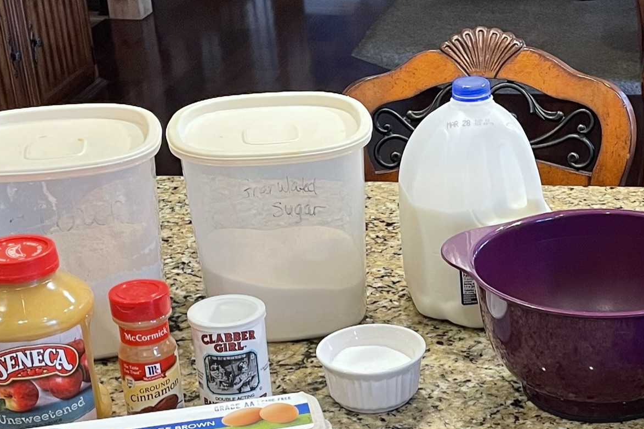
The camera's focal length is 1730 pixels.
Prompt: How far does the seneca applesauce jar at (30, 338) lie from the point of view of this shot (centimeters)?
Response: 144.7 centimeters, roughly.

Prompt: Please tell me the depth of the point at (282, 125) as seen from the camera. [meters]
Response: Roughly 1.670 meters.

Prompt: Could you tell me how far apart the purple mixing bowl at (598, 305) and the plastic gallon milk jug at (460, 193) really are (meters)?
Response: Roughly 0.174 meters.

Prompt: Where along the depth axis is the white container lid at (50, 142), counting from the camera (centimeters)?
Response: Approximately 161.1 centimeters.

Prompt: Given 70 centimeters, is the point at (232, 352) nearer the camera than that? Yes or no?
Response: No

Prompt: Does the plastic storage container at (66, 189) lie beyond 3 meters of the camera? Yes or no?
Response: No

